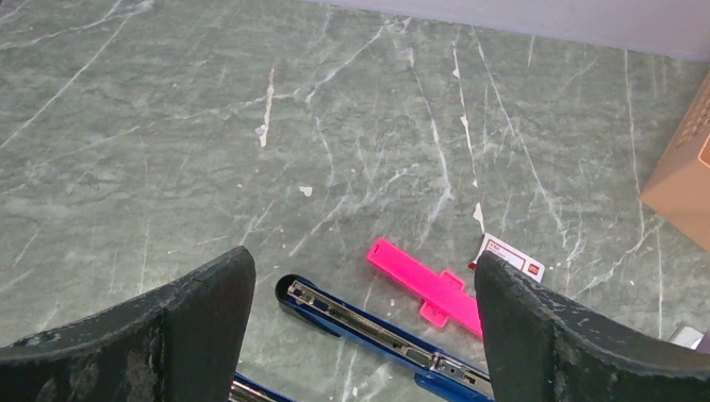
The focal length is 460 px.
Q1. which one is more distant point (704, 52) or point (271, 189)
Answer in a sentence.
A1. Of point (704, 52) and point (271, 189), the one sitting further away is point (704, 52).

Q2. which one is more distant point (605, 52) or point (702, 247)
Answer in a sentence.
A2. Of point (605, 52) and point (702, 247), the one sitting further away is point (605, 52).

Q3. Give the 3D distance separating point (605, 52) and point (650, 118). Answer in a sentence.
A3. Going straight from point (605, 52) to point (650, 118) covers 5in.

Q4. Compute the depth of point (650, 118) in camera coordinates. Answer in a sentence.
A4. From the lens, point (650, 118) is about 23in away.

Q5. Estimate how far point (56, 0) lies from point (254, 28) in the physical scene. Answer in a sentence.
A5. The real-world distance between point (254, 28) and point (56, 0) is approximately 8in.

Q6. Find the depth of point (56, 0). Answer in a sentence.
A6. Seen from the camera, point (56, 0) lies at a depth of 20in.

Q7. In the actual world, point (704, 52) is how far from point (702, 247)? Answer in a sentence.
A7. Measured point to point, point (704, 52) and point (702, 247) are 13in apart.

